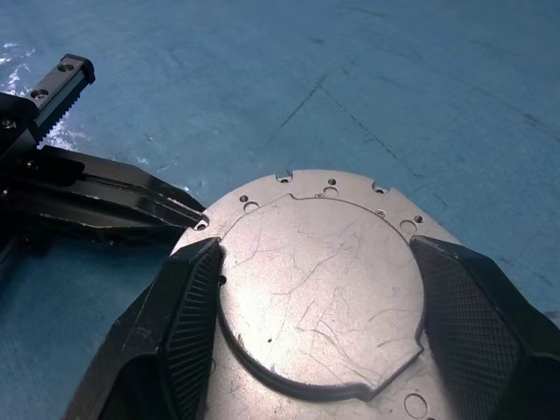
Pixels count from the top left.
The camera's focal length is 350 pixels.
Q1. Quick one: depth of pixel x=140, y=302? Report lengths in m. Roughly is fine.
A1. 0.07

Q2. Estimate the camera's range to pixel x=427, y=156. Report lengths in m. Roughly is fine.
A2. 0.18

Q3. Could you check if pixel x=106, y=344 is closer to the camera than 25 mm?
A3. No

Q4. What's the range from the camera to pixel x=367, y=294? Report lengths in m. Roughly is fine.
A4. 0.09

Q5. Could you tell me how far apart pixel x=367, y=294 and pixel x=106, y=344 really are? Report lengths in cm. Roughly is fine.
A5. 6

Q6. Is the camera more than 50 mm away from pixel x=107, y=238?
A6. Yes

